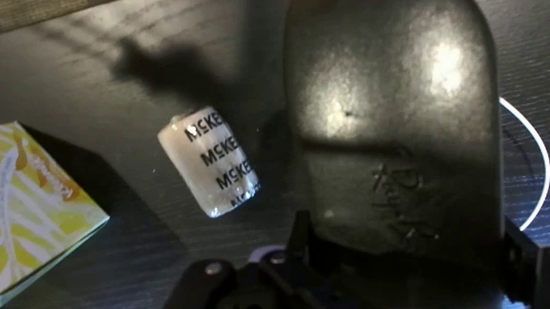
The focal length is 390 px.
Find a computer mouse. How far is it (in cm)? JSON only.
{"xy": [396, 126], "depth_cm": 12.9}
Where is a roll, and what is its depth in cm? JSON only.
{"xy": [211, 160], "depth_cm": 29.0}
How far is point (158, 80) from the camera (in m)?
0.32
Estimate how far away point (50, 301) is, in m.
0.39
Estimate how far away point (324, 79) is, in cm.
12.9
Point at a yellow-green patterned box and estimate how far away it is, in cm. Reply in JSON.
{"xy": [42, 205], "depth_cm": 29.9}
